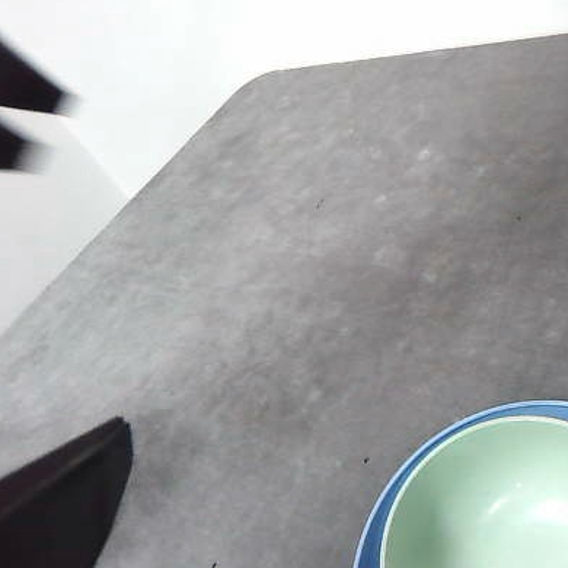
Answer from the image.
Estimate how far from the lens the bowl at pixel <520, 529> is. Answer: 14.6 inches.
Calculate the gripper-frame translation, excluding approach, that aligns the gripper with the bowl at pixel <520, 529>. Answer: Shift 3.3 inches to the right and 7.6 inches down.
